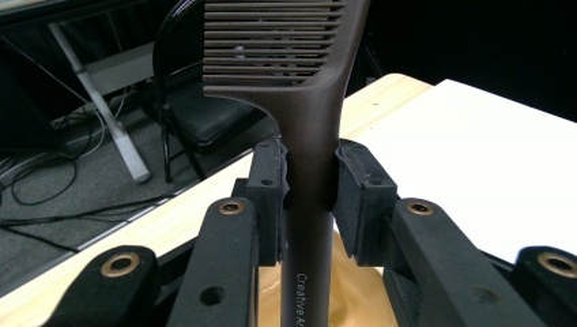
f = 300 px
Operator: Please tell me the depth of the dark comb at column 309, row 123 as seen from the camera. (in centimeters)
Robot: around 9.5 cm
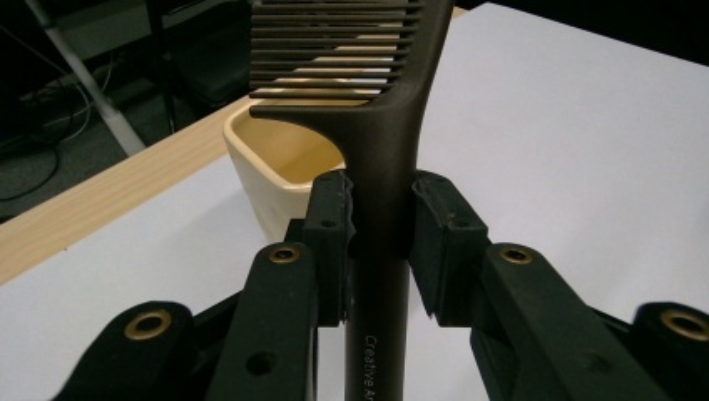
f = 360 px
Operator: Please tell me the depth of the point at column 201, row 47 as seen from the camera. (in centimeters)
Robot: around 93.5 cm
